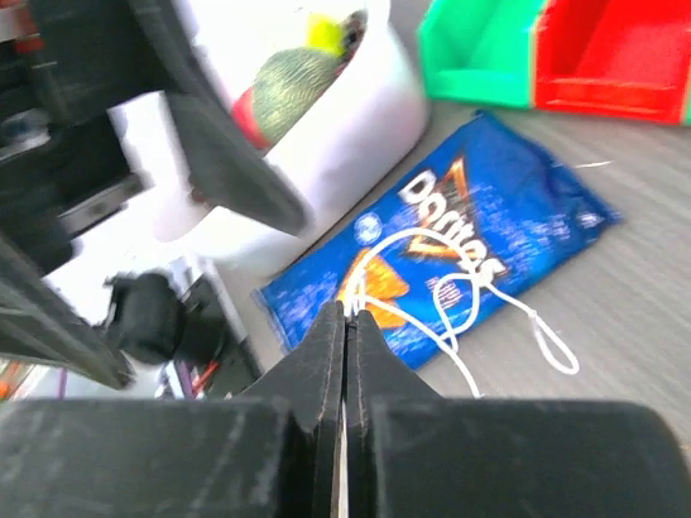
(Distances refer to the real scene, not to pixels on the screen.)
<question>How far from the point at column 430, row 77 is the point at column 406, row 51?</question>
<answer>118 millimetres</answer>
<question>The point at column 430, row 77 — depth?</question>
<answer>495 millimetres</answer>
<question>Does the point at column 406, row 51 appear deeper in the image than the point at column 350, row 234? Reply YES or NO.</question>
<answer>YES</answer>
